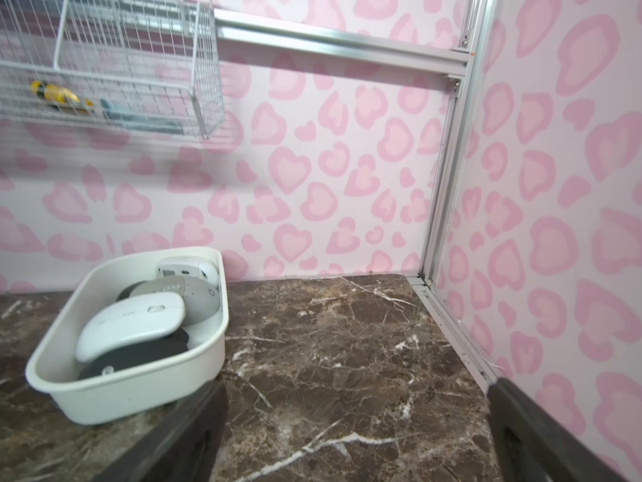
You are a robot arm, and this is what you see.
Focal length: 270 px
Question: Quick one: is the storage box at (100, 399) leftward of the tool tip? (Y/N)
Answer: Y

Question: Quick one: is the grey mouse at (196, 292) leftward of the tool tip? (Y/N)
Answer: Y

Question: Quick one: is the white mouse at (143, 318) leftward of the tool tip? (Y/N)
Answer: Y

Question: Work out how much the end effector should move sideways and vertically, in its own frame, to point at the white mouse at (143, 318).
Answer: left 242 millimeters, then down 124 millimeters

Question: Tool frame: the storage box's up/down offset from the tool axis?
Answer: down 143 millimeters

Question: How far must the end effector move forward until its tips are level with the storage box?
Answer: 96 millimeters

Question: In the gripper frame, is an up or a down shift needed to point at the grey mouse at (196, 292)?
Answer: down

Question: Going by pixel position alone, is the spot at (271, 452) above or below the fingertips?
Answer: below

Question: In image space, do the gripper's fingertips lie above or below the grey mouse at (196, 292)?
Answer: below

